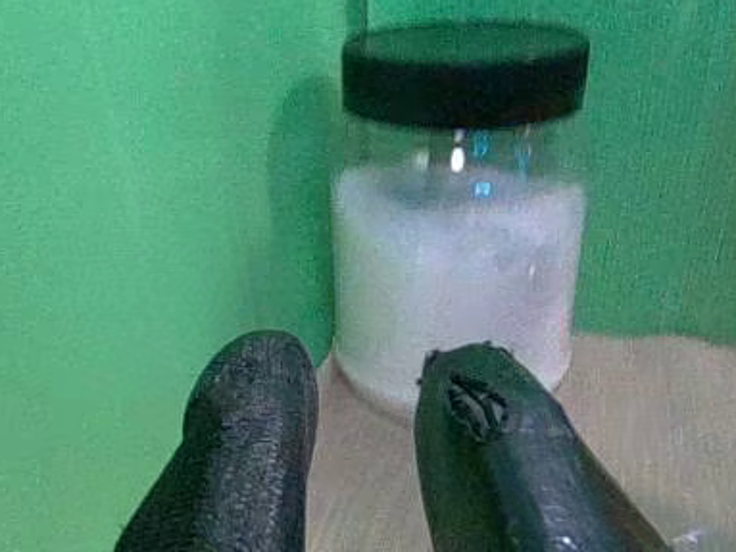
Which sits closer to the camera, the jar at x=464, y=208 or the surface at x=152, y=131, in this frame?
surface at x=152, y=131
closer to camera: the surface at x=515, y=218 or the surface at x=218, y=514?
surface at x=218, y=514
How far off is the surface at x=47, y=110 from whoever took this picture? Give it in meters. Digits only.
0.203
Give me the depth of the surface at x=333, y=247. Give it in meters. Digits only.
0.351
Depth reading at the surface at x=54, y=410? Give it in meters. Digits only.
0.214
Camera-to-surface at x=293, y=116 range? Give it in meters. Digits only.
0.342
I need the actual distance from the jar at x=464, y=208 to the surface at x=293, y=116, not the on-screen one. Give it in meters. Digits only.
0.089
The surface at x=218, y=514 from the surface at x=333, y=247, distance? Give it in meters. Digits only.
0.288
